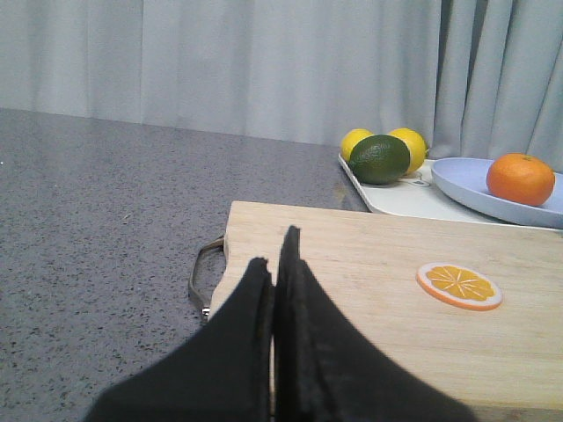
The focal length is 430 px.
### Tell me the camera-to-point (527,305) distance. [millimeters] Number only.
298

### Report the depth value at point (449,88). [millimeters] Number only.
753

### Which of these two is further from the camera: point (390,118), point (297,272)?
point (390,118)

